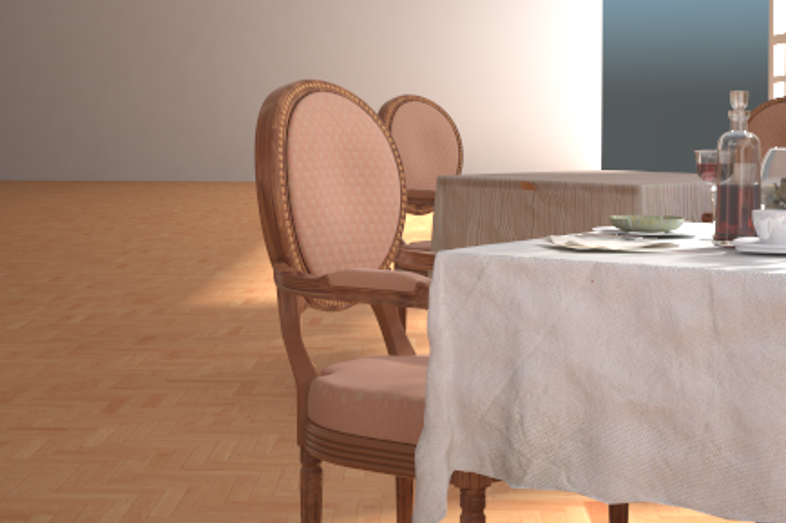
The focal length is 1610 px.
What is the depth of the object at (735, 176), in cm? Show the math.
Edges: (738, 90), (731, 243)
Real size ≈ 22.1 cm
Apparent size = sqrt((738 - 731)^2 + (243 - 90)^2) = 153 px
Distance = focal length * real size / apparent size = 1610 * 22.1 / 153 = 232.6 cm
